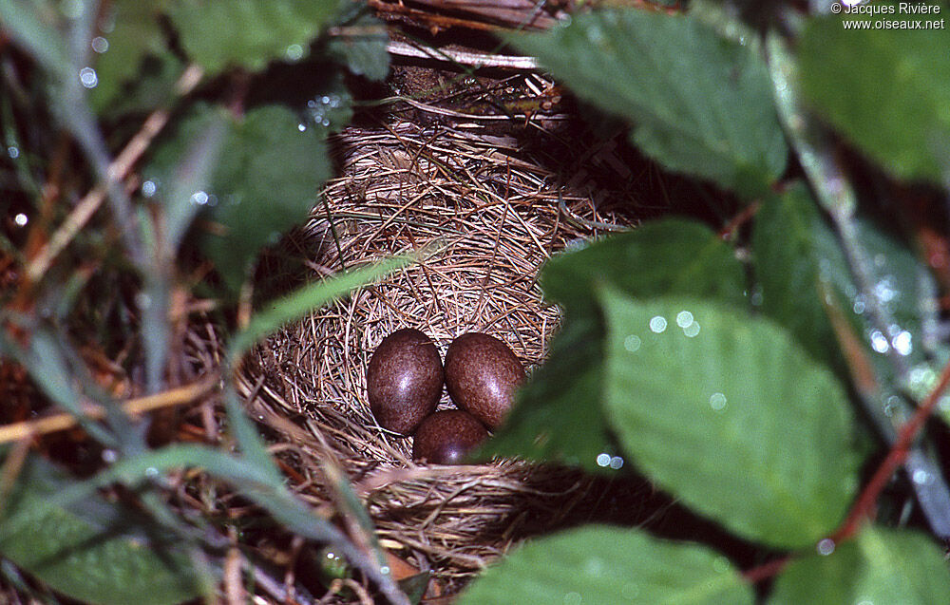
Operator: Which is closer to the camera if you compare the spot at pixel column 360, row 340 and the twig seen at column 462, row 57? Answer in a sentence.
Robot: The nearer to the camera, of the spot at pixel column 360, row 340 and the twig seen at column 462, row 57, is the twig seen at column 462, row 57.
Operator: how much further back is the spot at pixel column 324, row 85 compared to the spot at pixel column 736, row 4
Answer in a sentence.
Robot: Taking the spot at pixel column 736, row 4 as the reference, the spot at pixel column 324, row 85 is farther away by 20 mm.
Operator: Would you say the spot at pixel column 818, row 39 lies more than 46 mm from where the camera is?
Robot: Yes.
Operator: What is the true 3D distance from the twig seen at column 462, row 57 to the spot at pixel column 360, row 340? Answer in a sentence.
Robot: The distance from the twig seen at column 462, row 57 to the spot at pixel column 360, row 340 is 88 mm.
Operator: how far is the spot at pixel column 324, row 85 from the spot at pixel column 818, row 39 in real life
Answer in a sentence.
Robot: The real-world distance between the spot at pixel column 818, row 39 and the spot at pixel column 324, row 85 is approximately 77 mm.
